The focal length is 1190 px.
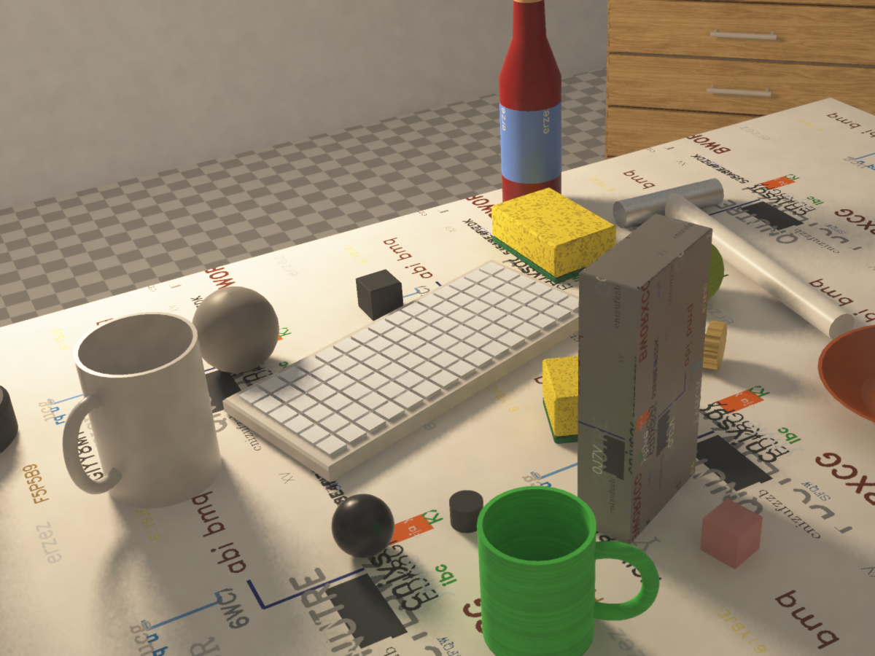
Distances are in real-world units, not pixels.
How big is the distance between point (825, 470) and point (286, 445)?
1.262 feet

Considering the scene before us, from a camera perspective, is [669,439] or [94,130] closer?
[669,439]

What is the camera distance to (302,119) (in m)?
3.455

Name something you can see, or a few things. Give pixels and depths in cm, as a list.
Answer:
- ball (362, 525): 75.7 cm
- block (379, 294): 102.6 cm

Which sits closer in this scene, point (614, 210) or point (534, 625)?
point (534, 625)

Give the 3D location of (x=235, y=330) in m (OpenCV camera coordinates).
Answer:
(-0.158, 0.002, 0.935)

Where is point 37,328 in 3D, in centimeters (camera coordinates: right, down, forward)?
(-35.6, 0.0, 106.0)

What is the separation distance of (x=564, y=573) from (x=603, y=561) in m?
0.118

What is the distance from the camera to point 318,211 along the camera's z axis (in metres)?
3.058

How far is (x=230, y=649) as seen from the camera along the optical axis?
0.719 metres

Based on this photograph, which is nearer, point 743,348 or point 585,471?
point 585,471

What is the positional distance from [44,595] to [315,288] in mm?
412

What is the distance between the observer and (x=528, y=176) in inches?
45.77

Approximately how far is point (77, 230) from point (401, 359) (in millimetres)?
2289

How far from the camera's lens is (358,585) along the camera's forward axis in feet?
2.493

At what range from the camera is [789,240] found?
1120mm

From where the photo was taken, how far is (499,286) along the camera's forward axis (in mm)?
1045

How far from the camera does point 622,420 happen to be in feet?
2.394
